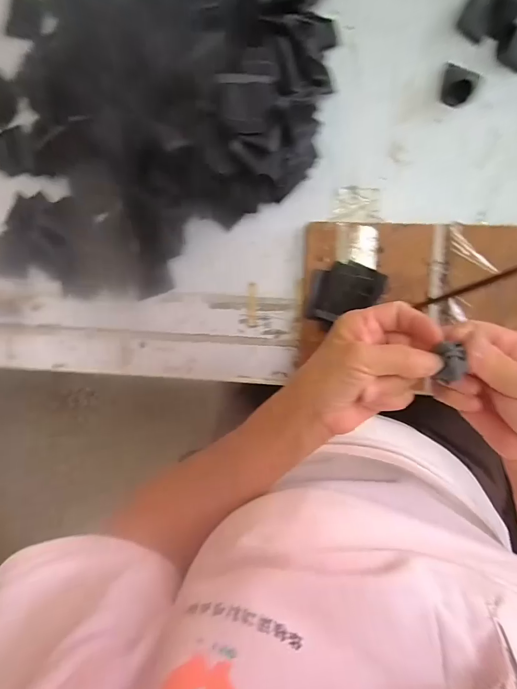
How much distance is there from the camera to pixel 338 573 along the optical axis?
181mm

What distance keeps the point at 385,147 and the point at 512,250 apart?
173mm

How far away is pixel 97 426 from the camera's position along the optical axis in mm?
1200

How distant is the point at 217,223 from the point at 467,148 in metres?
0.28

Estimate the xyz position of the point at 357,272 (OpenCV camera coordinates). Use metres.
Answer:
(0.104, -0.075, 0.379)

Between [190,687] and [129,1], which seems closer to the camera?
[190,687]

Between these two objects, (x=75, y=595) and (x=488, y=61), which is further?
(x=488, y=61)

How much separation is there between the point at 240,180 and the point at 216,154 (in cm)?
4.0

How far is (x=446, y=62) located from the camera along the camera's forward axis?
0.39 m

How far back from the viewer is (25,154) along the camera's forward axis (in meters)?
0.42

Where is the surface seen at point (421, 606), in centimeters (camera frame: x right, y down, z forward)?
(7.8, 12.6, 17.5)

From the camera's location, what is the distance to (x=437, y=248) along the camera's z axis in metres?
0.39

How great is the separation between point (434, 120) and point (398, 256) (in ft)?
0.50

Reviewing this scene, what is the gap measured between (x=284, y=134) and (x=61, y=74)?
26.1 centimetres

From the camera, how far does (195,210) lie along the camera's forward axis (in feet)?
1.30

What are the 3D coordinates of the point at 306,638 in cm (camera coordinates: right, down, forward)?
(2.1, 12.7, 15.7)

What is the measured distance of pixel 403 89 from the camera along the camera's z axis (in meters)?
0.39

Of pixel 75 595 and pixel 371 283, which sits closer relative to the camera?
pixel 75 595

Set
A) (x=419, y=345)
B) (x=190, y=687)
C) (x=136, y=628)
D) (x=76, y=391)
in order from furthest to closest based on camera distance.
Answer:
1. (x=76, y=391)
2. (x=419, y=345)
3. (x=136, y=628)
4. (x=190, y=687)

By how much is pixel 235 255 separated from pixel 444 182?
24.0 centimetres

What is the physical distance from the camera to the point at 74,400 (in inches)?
48.25

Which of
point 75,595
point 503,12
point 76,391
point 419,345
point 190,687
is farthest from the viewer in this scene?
point 76,391

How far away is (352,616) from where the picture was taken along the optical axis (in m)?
0.17
